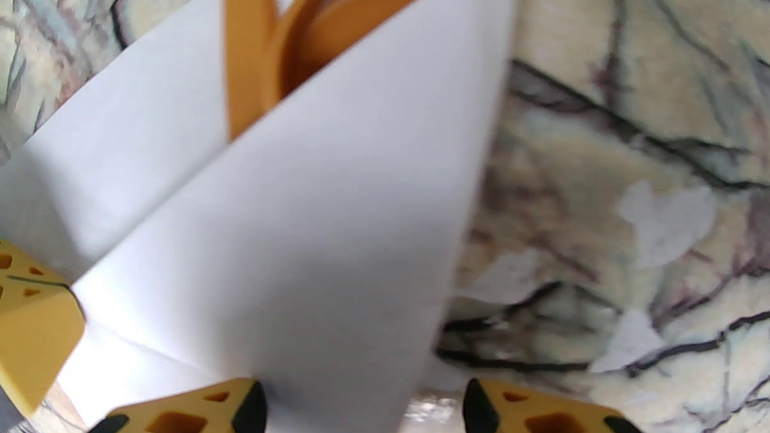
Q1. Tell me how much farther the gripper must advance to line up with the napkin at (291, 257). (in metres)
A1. ~0.009 metres

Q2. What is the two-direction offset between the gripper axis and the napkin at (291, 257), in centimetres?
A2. Left 1.8 centimetres, up 2.7 centimetres

